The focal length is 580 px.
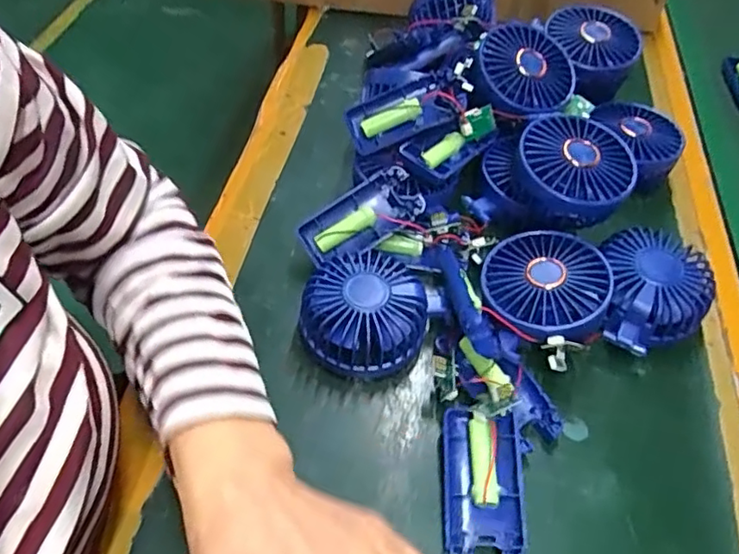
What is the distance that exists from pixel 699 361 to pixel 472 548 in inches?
8.65

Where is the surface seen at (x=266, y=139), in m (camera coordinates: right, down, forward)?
(-0.096, -0.129, 0.545)

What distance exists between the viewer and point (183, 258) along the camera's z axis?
325mm

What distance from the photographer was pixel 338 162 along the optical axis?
51.9cm

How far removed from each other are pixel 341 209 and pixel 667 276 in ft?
0.780

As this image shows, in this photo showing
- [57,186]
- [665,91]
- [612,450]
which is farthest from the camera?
[665,91]

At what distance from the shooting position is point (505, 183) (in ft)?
1.491

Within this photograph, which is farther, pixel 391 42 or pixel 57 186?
pixel 391 42

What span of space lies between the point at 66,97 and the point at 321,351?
20.6 centimetres

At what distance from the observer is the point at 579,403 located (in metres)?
0.395

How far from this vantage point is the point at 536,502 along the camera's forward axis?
356 millimetres

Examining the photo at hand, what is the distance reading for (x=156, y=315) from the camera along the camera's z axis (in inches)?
11.53

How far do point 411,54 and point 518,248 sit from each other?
0.237 meters

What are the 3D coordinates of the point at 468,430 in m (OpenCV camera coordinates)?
(0.060, 0.093, 0.355)

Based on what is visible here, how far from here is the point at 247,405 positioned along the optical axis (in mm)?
273

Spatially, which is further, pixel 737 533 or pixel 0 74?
pixel 737 533

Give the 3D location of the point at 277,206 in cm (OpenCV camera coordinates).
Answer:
(-7.9, -6.1, 50.0)

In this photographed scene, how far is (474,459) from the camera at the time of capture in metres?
0.347

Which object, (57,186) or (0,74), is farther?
(57,186)

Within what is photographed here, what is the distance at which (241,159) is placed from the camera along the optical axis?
530 millimetres

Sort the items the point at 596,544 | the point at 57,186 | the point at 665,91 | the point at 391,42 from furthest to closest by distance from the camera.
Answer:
the point at 665,91
the point at 391,42
the point at 596,544
the point at 57,186

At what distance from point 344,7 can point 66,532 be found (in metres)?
0.622

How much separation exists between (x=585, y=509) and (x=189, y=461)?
242mm
